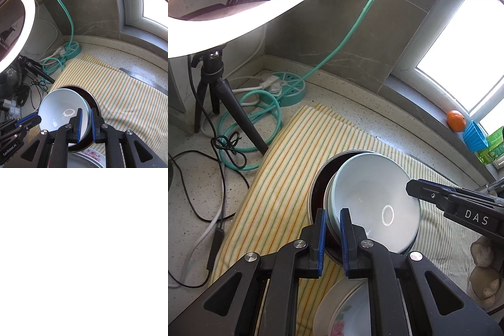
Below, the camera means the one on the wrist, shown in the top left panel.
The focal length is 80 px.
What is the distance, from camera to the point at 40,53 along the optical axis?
37.9 centimetres

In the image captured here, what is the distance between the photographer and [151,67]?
0.775ft

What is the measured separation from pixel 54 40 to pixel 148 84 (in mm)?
515

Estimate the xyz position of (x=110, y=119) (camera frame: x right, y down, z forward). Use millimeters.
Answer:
(67, 89, 179)

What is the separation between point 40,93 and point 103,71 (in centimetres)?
29.1

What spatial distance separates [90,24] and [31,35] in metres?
0.295

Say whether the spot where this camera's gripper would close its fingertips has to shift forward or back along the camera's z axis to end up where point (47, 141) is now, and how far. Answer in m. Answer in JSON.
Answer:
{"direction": "back", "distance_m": 0.072}

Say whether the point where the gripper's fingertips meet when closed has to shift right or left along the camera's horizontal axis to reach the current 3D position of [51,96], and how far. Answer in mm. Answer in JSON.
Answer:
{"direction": "left", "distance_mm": 73}

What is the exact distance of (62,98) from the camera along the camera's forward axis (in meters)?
0.153

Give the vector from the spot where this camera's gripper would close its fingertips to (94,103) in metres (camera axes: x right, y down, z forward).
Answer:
(0.013, -0.011, 0.014)

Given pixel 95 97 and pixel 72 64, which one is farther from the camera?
pixel 72 64

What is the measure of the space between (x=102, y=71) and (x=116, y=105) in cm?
11.8

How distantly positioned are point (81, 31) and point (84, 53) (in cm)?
13.1

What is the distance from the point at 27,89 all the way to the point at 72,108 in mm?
374

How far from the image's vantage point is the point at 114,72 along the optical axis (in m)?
0.240

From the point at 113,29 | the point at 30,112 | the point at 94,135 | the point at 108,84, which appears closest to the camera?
the point at 94,135

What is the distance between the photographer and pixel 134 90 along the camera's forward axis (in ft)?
0.647

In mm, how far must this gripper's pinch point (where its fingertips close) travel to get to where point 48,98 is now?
86

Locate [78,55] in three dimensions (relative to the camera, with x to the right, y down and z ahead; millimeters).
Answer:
(-26, -137, 367)

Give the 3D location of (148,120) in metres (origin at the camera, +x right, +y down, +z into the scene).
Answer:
(0.174, 0.093, 0.144)

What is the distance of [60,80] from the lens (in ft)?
0.922

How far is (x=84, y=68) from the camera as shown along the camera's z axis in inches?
10.99

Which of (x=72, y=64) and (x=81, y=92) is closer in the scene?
(x=81, y=92)

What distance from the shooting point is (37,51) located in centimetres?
36.1

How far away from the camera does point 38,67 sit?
37.5cm

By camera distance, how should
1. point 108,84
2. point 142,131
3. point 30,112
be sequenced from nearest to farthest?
point 142,131 < point 108,84 < point 30,112

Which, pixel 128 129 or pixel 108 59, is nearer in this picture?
pixel 128 129
